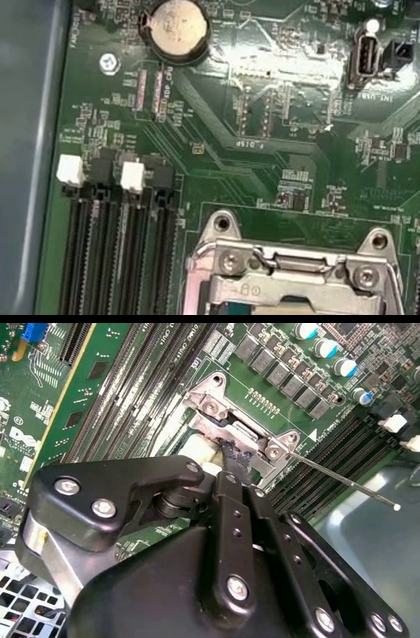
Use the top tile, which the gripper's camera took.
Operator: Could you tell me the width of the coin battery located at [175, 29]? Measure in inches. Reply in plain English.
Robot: A gripper closing on the coin battery located at [175, 29] needs an opening of about 0.9in.
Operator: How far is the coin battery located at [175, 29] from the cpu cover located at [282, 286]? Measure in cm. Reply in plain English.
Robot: The Euclidean distance from the coin battery located at [175, 29] to the cpu cover located at [282, 286] measures 9.6cm.
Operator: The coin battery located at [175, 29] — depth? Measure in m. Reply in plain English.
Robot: The coin battery located at [175, 29] sits 0.164m from the camera.
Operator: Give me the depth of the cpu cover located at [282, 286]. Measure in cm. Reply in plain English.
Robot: Looking through the camera, the cpu cover located at [282, 286] is about 16.1cm away.
